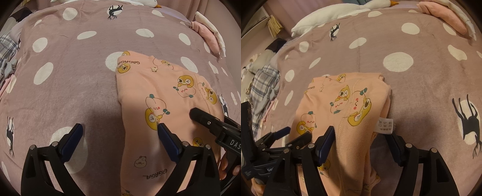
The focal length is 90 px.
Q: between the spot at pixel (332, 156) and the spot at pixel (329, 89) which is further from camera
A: spot at pixel (329, 89)
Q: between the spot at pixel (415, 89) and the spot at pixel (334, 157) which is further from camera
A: spot at pixel (415, 89)
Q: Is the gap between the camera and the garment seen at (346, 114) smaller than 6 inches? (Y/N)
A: Y.
